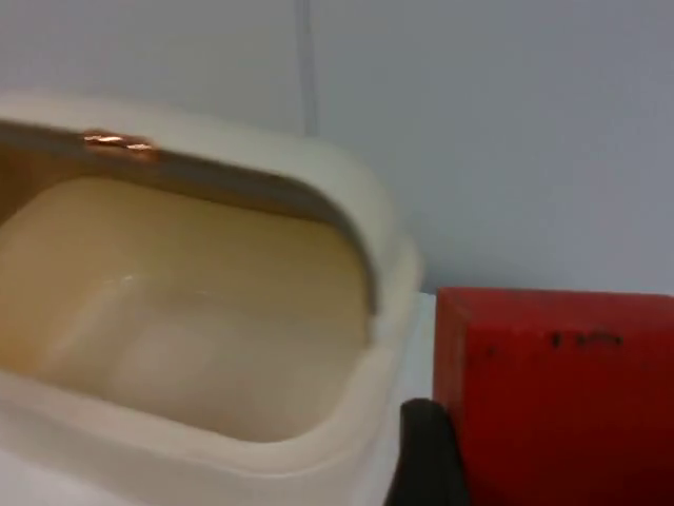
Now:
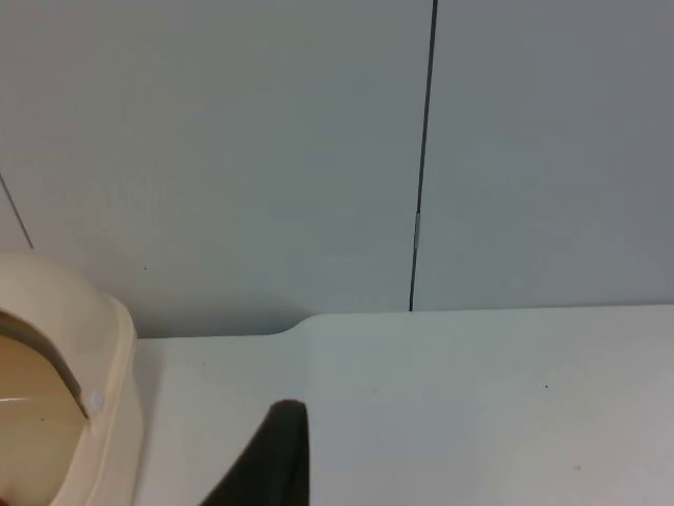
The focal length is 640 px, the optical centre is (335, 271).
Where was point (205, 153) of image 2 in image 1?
[558, 95]
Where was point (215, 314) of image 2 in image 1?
[481, 283]
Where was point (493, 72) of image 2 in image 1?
out of view
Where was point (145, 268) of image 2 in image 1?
[430, 211]
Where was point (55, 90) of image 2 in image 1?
out of view
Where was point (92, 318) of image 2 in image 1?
[401, 241]
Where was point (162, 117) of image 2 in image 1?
[528, 41]
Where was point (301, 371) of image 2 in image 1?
hidden
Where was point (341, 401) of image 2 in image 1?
hidden
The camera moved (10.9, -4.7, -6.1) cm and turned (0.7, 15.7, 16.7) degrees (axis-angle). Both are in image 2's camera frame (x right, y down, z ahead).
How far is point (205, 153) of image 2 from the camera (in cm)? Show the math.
In image 1: (558, 95)
Lens distortion: small
With the camera's turn undone = (558, 95) rotated by (-0.7, -15.7, -16.7) degrees = (321, 82)
Shift in x = 321 − 205 = 116 px
Pixels from centre = 321 − 335 = -14 px
Depth = (focal length × move right − pixels from centre × move ahead) / shift = (640 × 10.9 − (-14) × (-6.1)) / 116 = (6976 − 85.4) / 116 = 6890.6 / 116 = 59.4 cm
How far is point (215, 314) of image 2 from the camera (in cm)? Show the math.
In image 1: (481, 283)
Lens distortion: small
With the camera's turn undone = (481, 283) rotated by (-0.7, -15.7, -16.7) degrees = (304, 274)
Shift in x = 304 − 215 = 89 px
Pixels from centre = 304 − 335 = -31 px
Depth = (focal length × move right − pixels from centre × move ahead) / shift = (640 × 10.9 − (-31) × (-6.1)) / 89 = (6976 − 189.1) / 89 = 6786.9 / 89 = 76.3 cm
